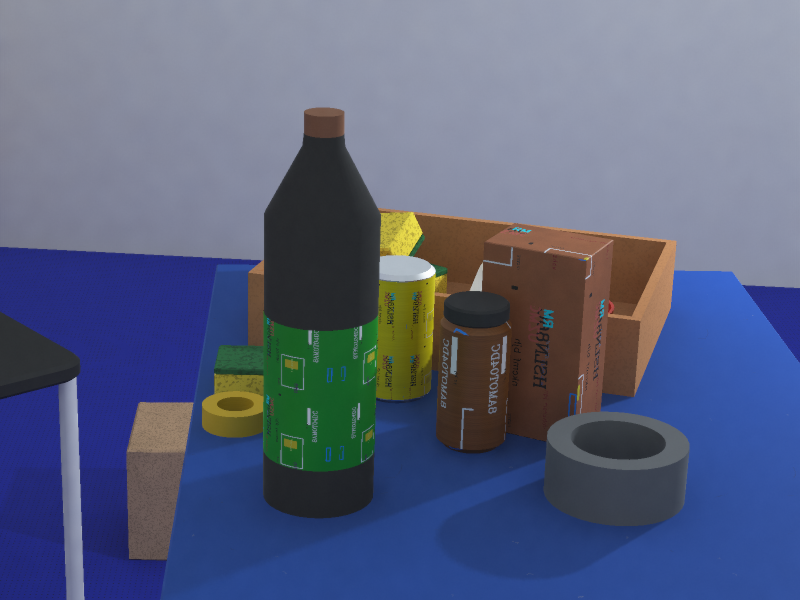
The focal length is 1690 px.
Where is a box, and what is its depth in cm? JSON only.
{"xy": [551, 321], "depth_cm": 142.3}
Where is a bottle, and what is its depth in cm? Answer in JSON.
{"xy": [320, 329], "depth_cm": 125.7}
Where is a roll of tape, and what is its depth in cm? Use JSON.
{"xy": [233, 414], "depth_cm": 144.7}
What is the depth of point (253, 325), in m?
1.647
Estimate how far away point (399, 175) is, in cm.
444.8
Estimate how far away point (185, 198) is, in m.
4.511
